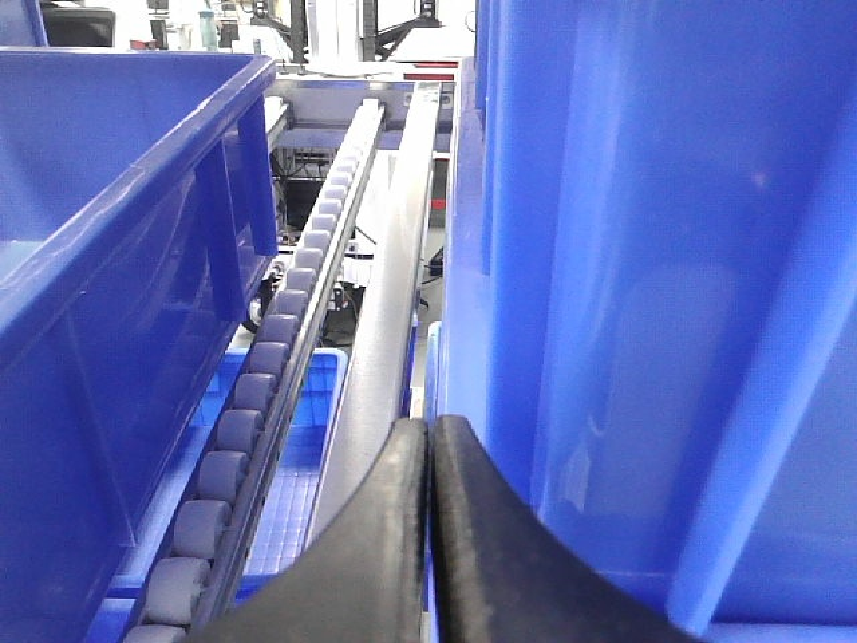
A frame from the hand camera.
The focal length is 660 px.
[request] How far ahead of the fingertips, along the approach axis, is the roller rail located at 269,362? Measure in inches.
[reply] 10.4
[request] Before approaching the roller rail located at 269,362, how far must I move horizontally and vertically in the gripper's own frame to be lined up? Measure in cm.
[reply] left by 9.5 / down by 11.0
